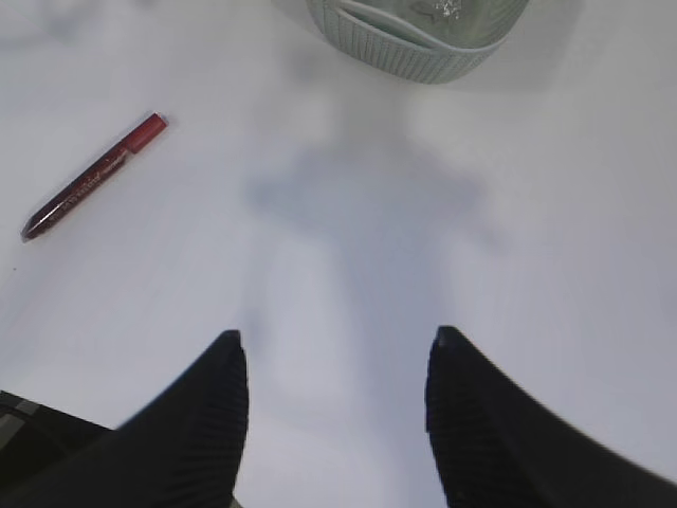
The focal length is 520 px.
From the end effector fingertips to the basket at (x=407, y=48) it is 26 centimeters.
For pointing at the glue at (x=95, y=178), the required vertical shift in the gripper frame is down.
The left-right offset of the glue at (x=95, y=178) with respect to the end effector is 17 centimeters to the left.
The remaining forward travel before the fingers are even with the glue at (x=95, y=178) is 27 centimeters.
